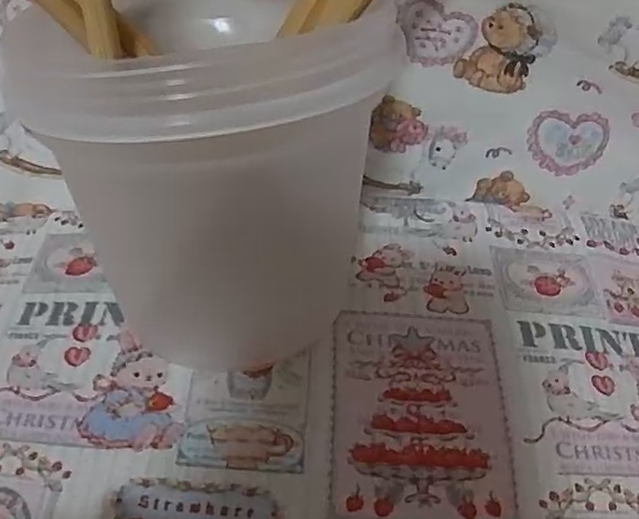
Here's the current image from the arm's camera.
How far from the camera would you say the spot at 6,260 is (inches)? The depth is 8.2 in.
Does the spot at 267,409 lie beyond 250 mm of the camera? Nope.
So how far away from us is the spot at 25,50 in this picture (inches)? Its depth is about 4.6 in.
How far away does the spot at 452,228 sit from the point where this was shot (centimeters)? 22.5 cm.
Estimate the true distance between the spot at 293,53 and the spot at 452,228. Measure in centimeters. Estimated: 13.4 cm.
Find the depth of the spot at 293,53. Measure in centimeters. Estimated at 10.6 cm.
